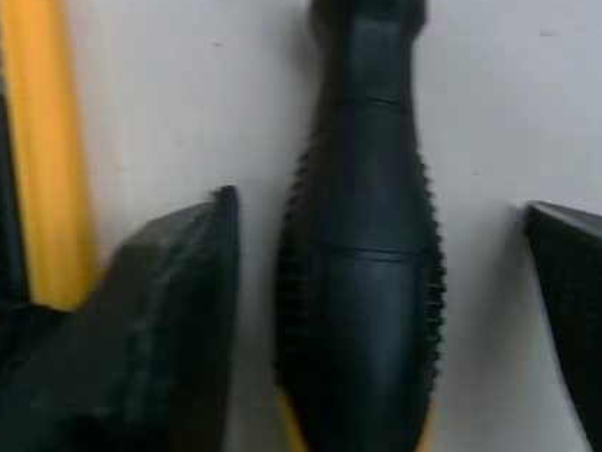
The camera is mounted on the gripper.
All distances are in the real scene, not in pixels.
Prompt: Work out how far the spot at pixel column 29, row 286 is from the spot at pixel column 570, row 57. Roughly is fine. Tell me briefly.
Response: ~103mm

Prompt: How far apart are the spot at pixel column 502, row 29 and the spot at pixel column 252, row 118 in real space, point to point? Roughly is fine. Tell me briefly.
Response: The distance is about 50mm.

Prompt: Estimate the distance that separates the spot at pixel column 416, row 32 and the spot at pixel column 494, row 34. Roughly is fine. Tell me briefly.
Response: I'd say 17mm.

Prompt: what depth is the spot at pixel column 416, row 32 at
Roughly is fine. Tell me briefly.
Response: 95mm from the camera.

Prompt: What's the depth of the spot at pixel column 22, row 265 in this frame? Roughly is fine. Tell me briefly.
Response: Roughly 94mm.

Prompt: From where this photo was taken, how far away is the spot at pixel column 570, row 57? Roughly is fine. Tell me briefly.
Response: Approximately 101mm.

Prompt: What's the camera depth reading for the spot at pixel column 252, row 118? Roughly is fine. Tell me briefly.
Response: 104mm.

